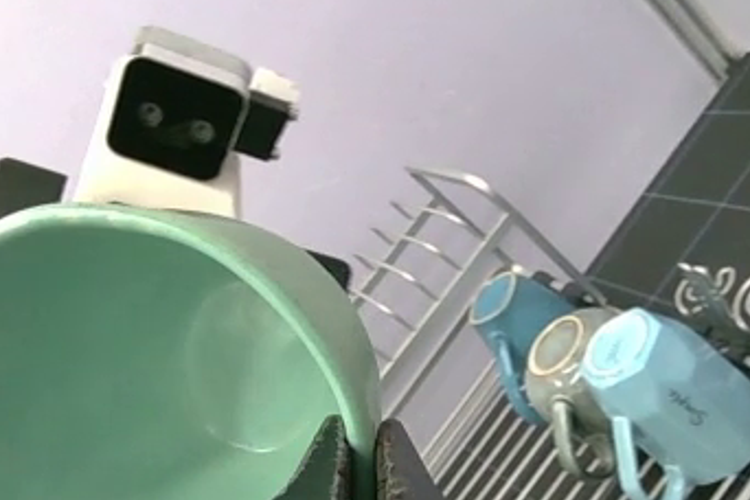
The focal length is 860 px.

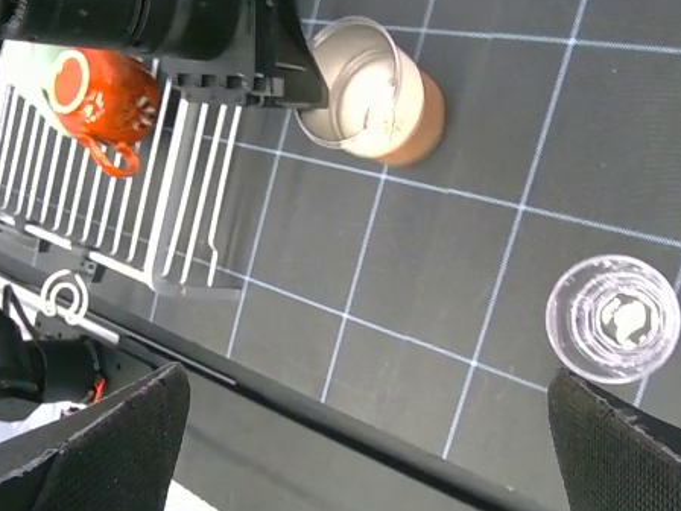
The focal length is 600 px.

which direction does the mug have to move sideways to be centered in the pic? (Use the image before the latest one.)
left
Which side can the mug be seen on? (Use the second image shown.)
left
